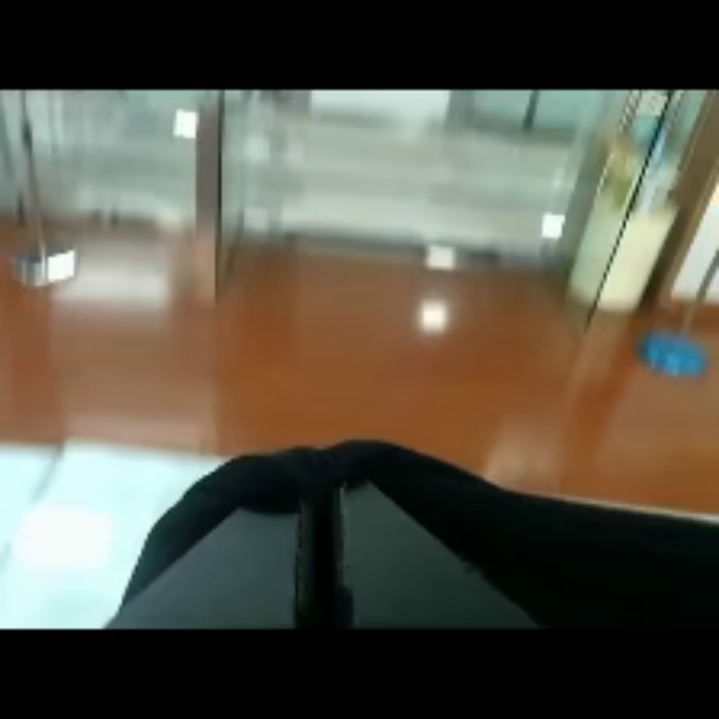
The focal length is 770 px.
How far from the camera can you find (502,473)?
3.232 feet

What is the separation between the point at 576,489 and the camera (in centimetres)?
97.3
